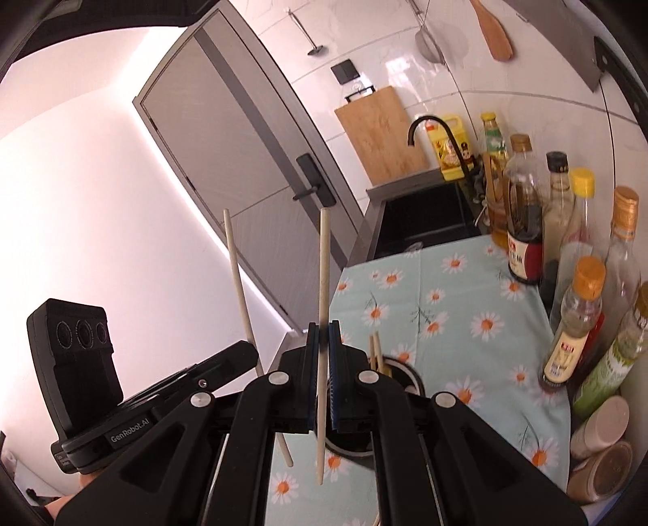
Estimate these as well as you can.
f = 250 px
(1) Does the camera see the spot at pixel <346, 99> at a greater distance than the spot at pixel <337, 219>?
Solution: no
(2) Does the camera see the spot at pixel <241, 130> at a greater distance than the spot at pixel <336, 424>?
Solution: yes
(3) Does the camera see the spot at pixel <470, 127> at a greater distance than the spot at pixel <145, 243>?
Solution: no
(4) Guess how far the spot at pixel <342, 250> is from the lens.
Solution: 52.2 inches
(5) dist the spot at pixel <336, 424> to the spot at pixel <470, 127>?
Solution: 41.3 inches
(6) Please give distance of the spot at pixel <337, 219> from the spot at pixel <342, 250>.
Solution: 7.3 inches
